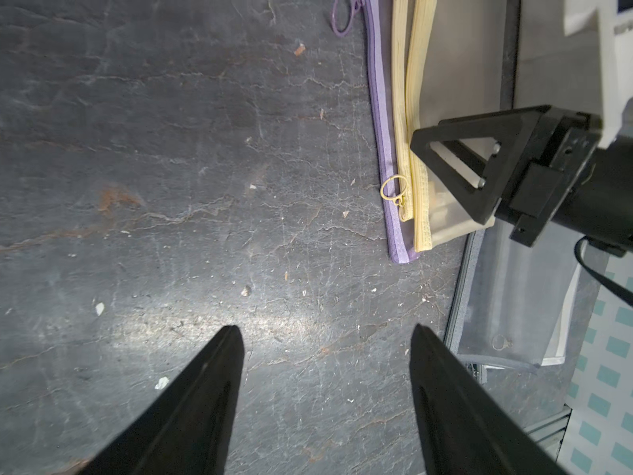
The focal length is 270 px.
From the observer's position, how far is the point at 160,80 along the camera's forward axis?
0.474ft

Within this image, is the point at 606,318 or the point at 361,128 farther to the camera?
the point at 606,318

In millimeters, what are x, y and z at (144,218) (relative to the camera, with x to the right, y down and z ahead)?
(-98, -10, 154)

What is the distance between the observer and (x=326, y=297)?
22.2 cm

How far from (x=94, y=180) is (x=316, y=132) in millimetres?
135

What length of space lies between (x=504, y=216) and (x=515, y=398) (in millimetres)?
421

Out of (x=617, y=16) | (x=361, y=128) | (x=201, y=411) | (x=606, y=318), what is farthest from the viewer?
(x=606, y=318)

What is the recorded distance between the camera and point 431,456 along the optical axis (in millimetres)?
74

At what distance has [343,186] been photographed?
8.24 inches

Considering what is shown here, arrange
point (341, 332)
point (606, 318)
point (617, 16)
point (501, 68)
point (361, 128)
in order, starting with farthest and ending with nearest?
point (606, 318) > point (501, 68) > point (341, 332) > point (361, 128) > point (617, 16)

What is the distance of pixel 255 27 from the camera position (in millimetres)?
160

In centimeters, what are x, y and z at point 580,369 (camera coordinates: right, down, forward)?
(58.0, 27.0, 57.6)

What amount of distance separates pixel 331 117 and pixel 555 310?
0.334 meters

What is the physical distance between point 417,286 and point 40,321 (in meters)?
0.280

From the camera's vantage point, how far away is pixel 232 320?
0.621 feet

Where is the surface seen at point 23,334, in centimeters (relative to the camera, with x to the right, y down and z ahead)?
(-15.0, 4.6, 14.0)

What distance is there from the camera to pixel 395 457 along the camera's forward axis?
310 millimetres

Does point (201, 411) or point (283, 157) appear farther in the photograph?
point (283, 157)

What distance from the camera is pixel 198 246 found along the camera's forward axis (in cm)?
17.0

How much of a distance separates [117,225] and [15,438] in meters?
0.118

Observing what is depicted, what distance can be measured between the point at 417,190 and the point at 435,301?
0.129m

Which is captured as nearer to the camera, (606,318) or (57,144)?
(57,144)

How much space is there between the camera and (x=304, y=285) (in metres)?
0.211
